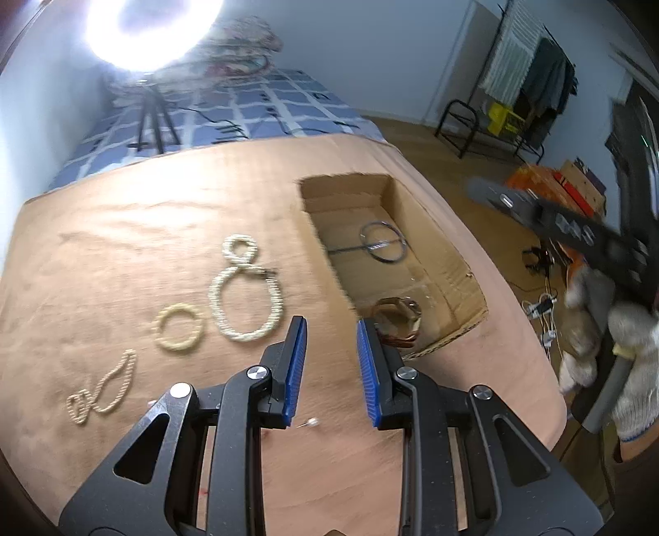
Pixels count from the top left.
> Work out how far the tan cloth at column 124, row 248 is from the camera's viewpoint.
Around 27.8 cm.
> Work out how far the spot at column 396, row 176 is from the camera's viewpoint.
Around 51.2 cm.
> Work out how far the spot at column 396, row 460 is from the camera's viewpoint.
Around 19.6 cm.
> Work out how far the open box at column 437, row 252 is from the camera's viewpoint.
Around 33.4 cm.
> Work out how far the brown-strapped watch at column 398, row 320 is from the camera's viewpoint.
Around 29.0 cm.
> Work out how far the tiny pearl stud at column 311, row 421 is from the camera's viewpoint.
Around 20.9 cm.
